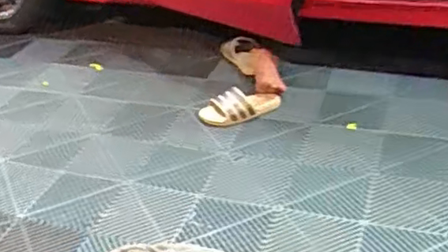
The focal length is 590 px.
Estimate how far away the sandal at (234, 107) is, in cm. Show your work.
Endpoints: (198, 119), (279, 95)
Actual span: about 25.2 cm
Span in pixels = sqrt((279 - 198)^2 + (119 - 95)^2) = 84 px
Distance from the camera = focal length * actual span / span in pixels = 590 * 25.2 / 84 = 177.0 cm
